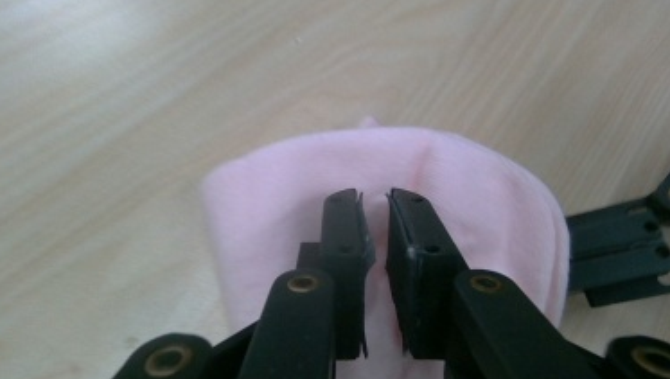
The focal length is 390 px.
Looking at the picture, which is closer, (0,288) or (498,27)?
(0,288)

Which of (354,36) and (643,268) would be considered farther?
(354,36)

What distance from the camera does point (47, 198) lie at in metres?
0.126

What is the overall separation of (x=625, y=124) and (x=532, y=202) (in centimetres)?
12.4

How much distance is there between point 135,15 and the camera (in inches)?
6.38

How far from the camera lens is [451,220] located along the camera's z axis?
9.3 centimetres

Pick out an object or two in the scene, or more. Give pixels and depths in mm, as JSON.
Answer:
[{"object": "cloth", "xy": [494, 193], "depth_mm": 91}]

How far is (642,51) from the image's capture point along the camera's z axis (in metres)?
0.197

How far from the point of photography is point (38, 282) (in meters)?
0.116

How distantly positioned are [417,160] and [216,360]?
2.44 inches

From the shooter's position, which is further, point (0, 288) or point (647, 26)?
point (647, 26)

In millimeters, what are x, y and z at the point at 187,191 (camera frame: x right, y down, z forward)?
(-50, 1, 134)

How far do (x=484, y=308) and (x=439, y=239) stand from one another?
0.017 meters

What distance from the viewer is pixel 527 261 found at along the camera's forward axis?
9.0 centimetres

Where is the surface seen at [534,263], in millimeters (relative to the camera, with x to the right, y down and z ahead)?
(46, 17, 90)

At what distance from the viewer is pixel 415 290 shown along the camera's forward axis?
0.237 ft

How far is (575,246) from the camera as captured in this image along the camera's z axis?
95mm
